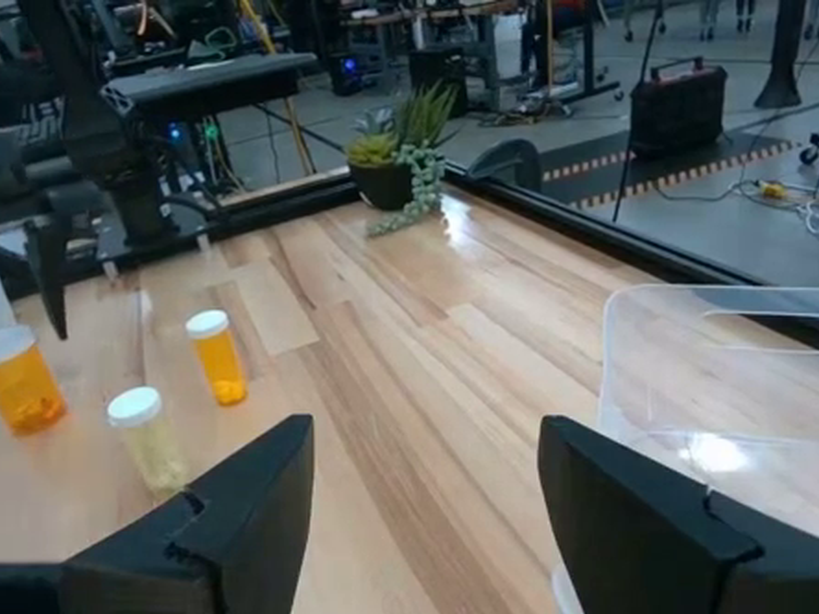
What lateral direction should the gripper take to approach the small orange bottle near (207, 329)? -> left
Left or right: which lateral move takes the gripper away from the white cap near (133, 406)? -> right
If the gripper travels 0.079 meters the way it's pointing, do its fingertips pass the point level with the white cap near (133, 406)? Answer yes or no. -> no
